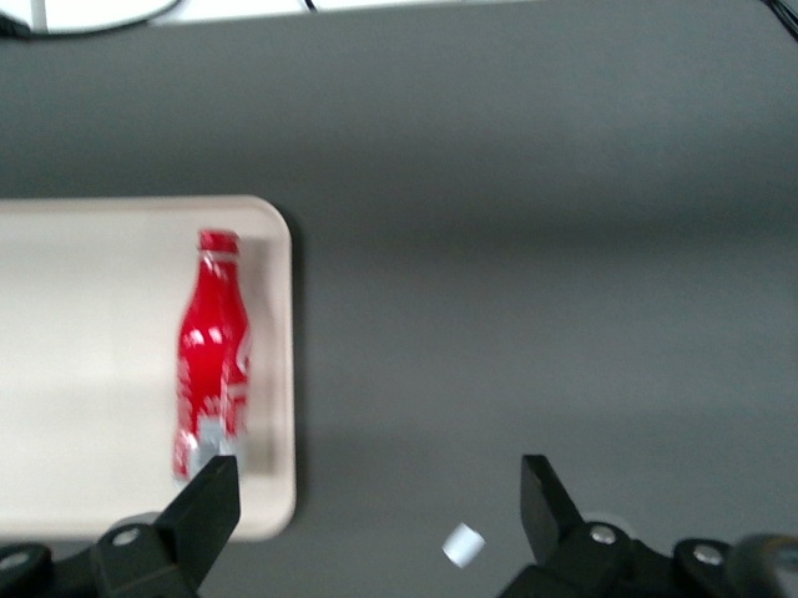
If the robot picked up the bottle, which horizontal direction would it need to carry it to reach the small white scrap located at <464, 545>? right
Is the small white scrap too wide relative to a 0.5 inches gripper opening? yep
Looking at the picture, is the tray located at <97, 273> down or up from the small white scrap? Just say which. up
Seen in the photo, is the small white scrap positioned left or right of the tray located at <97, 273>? right
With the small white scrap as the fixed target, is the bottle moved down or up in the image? down
